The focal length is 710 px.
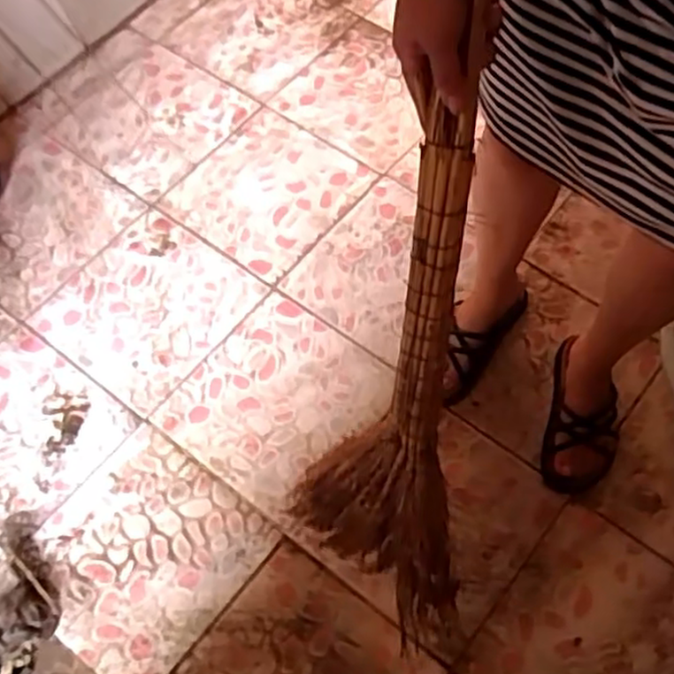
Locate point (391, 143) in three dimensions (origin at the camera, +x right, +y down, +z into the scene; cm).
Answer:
(10.9, -35.1, 132.6)

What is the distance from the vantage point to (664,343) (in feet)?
3.114

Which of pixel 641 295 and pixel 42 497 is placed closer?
pixel 641 295

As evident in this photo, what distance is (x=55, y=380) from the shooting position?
1.195 m

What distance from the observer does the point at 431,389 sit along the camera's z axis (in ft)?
2.314

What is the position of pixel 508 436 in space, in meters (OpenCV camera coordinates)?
(0.261, 0.150, 1.034)

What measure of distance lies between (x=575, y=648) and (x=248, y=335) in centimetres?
68.4

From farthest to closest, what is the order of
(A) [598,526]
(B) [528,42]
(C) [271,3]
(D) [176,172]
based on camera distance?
(C) [271,3]
(D) [176,172]
(A) [598,526]
(B) [528,42]

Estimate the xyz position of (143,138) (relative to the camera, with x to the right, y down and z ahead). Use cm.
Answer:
(-34.5, -36.5, 141.4)

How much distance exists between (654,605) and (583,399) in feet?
0.973

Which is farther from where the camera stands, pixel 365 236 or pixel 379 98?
pixel 379 98

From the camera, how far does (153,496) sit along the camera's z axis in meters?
1.081

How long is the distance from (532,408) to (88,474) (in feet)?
2.221

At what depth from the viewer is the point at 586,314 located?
3.679 feet

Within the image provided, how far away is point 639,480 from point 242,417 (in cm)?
60.5

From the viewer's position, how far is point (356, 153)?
133.7 centimetres

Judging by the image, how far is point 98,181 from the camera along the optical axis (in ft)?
4.516

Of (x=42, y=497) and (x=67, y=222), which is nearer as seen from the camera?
(x=42, y=497)

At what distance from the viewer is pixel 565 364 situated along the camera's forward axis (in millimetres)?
1050

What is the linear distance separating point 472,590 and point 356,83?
3.167 feet

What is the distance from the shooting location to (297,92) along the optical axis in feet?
4.647

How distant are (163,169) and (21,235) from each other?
26.7 centimetres

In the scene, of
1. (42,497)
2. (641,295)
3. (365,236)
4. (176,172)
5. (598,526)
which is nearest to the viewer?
(641,295)
